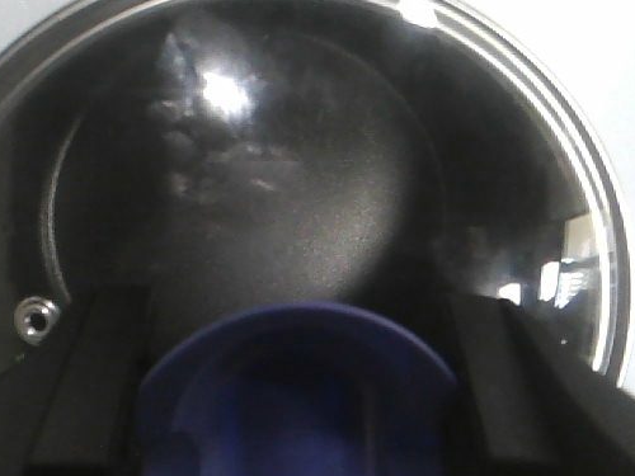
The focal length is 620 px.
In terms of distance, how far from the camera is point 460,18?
178 mm

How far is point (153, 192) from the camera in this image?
0.21 meters

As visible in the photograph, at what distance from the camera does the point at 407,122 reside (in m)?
0.21

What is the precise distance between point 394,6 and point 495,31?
0.102 feet

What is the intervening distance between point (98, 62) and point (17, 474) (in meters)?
0.15

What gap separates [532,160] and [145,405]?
0.15 meters

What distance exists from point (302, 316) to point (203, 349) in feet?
0.06

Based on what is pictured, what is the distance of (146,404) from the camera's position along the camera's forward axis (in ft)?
0.32

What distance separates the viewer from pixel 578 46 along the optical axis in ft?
0.73

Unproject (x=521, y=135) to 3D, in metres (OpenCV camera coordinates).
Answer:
(0.064, -0.032, 0.197)

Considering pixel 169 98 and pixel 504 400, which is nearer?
pixel 504 400

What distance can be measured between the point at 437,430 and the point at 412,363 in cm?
1.2

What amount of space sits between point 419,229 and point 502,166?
36mm

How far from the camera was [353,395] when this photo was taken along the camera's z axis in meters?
0.11

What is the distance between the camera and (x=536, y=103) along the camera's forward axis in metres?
0.19

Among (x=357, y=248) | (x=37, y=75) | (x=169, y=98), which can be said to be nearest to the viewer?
(x=37, y=75)

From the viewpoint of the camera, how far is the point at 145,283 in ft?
0.73

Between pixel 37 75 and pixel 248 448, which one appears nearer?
pixel 248 448

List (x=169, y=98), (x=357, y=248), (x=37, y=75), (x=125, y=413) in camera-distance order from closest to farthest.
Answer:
(x=125, y=413), (x=37, y=75), (x=169, y=98), (x=357, y=248)

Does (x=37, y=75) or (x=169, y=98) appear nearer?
(x=37, y=75)

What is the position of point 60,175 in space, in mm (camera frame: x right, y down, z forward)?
(-87, -21, 207)

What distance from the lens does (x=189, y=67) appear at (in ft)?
0.66

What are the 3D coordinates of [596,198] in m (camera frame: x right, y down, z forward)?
(0.085, -0.012, 0.195)
